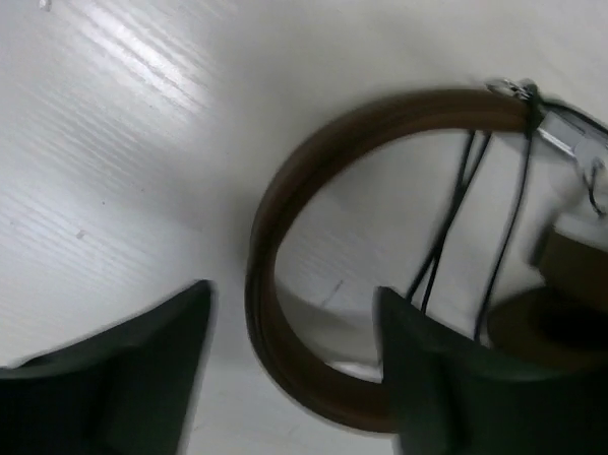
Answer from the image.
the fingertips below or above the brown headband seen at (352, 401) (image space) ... above
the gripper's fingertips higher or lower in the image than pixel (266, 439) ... higher
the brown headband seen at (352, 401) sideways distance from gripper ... right 2.6 cm
